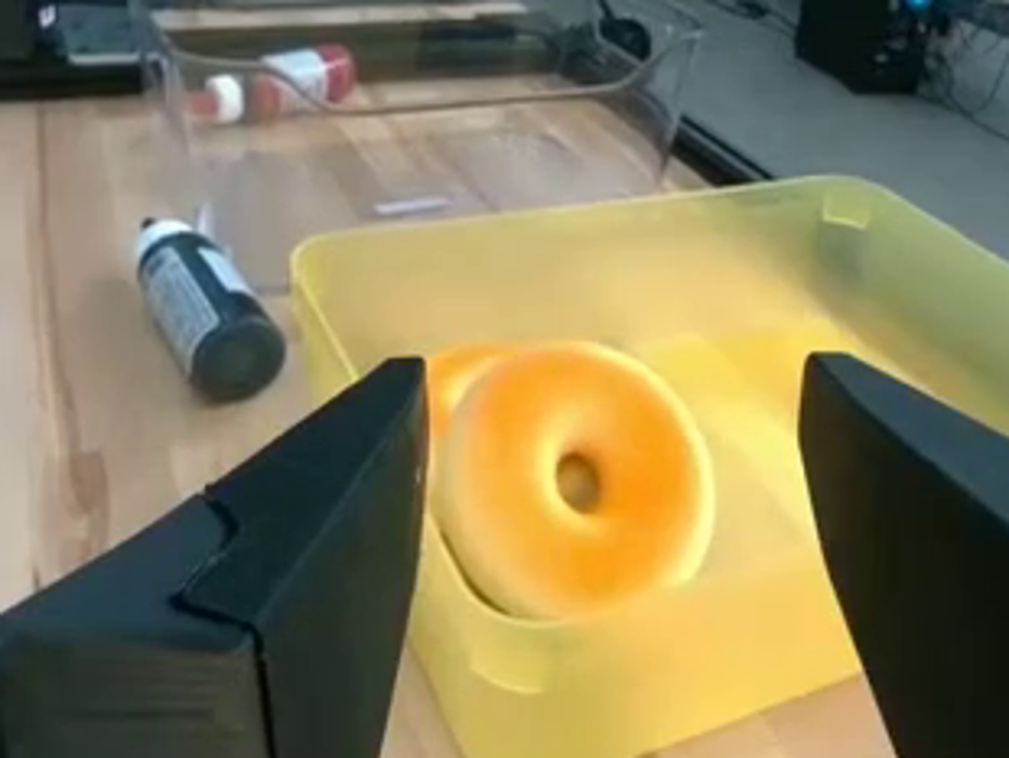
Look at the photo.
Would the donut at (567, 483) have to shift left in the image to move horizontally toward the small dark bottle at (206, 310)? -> yes
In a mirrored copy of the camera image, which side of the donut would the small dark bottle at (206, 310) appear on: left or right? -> right
